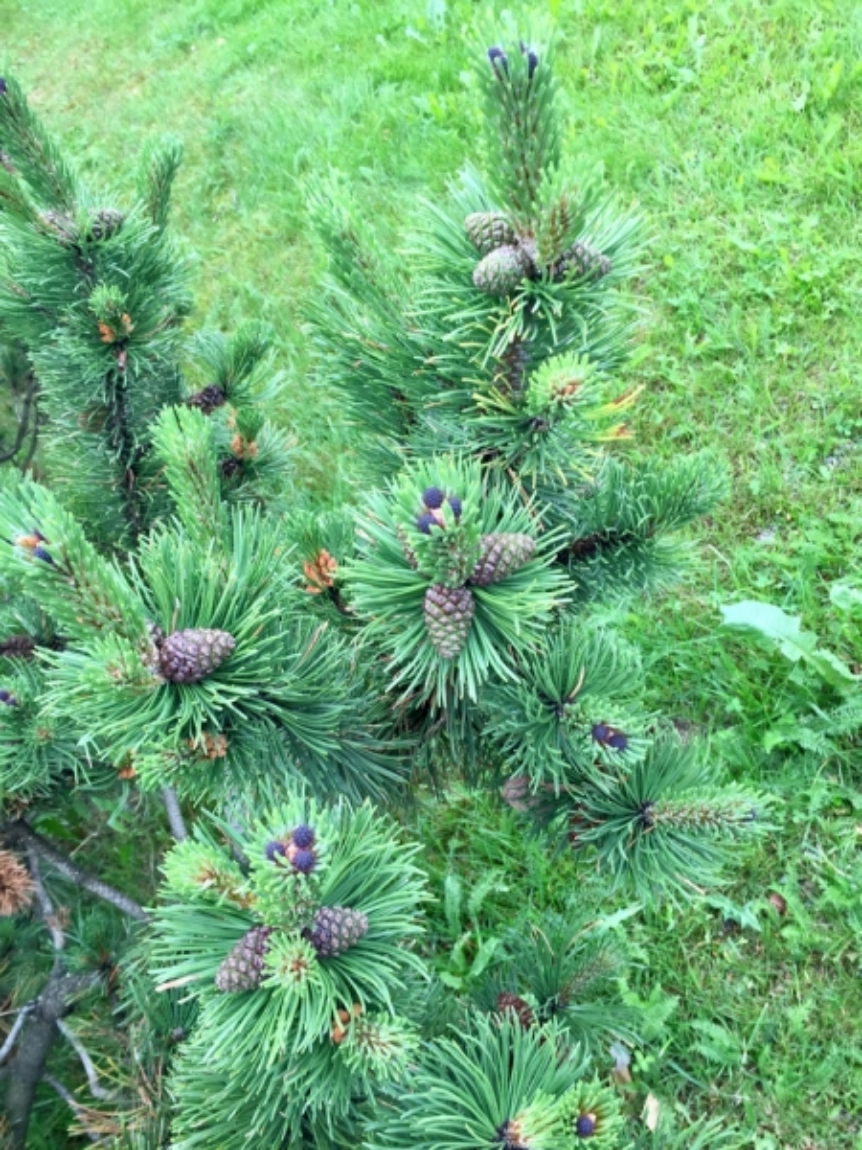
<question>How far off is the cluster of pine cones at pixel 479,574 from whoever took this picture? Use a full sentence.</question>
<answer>The z-distance from the camera to the cluster of pine cones at pixel 479,574 is 674 millimetres.</answer>
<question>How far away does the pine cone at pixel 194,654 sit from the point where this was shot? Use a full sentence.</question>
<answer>The range from the camera to the pine cone at pixel 194,654 is 670 millimetres.</answer>
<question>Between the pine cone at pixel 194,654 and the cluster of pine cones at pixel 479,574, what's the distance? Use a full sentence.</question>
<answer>The estimated distance from the cluster of pine cones at pixel 479,574 to the pine cone at pixel 194,654 is 144 millimetres.</answer>
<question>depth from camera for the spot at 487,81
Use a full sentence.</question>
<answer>Relative to the camera, the spot at 487,81 sits at a depth of 657 millimetres.</answer>
